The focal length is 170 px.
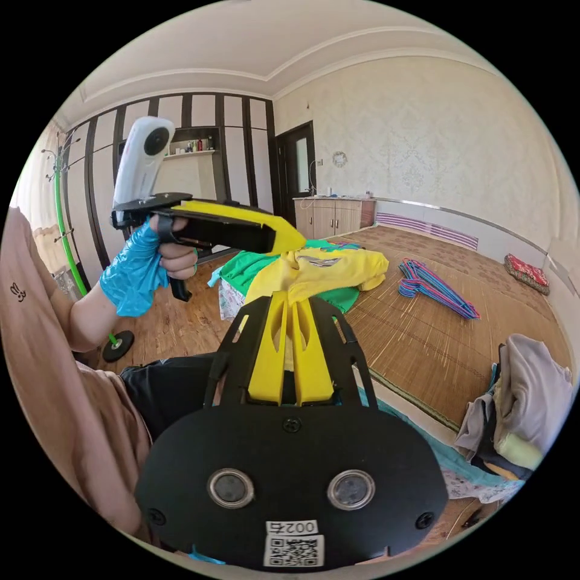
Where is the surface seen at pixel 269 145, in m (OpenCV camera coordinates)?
(-0.565, -3.732, 3.319)

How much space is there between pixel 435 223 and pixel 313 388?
2910mm

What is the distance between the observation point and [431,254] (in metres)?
1.277

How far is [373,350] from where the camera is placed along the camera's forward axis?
479mm

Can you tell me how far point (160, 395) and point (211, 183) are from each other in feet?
14.717

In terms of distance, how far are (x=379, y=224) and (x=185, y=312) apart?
10.585ft

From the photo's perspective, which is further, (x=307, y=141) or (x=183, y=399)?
(x=307, y=141)

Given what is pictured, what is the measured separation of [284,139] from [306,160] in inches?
39.44

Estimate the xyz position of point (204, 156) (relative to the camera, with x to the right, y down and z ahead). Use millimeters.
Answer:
(-2065, -3205, 2892)

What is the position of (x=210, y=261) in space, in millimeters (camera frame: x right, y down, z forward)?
(-1855, -693, 3555)

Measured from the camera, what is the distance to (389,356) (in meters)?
0.451

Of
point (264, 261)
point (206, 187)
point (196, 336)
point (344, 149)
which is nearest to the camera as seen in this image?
point (264, 261)

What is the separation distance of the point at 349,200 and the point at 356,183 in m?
0.661

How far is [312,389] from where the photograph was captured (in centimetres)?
6.1

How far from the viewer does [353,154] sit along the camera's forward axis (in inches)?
89.87

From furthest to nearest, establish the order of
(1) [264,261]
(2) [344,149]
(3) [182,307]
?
(2) [344,149], (3) [182,307], (1) [264,261]

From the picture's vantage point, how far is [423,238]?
1.809 meters

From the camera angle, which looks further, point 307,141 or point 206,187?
point 206,187

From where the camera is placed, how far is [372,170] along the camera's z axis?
2191 mm

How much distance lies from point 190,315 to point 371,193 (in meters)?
3.313

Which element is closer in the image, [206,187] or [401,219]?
[401,219]

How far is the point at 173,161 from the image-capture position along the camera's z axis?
8.135 feet

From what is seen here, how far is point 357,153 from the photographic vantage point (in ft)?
7.286
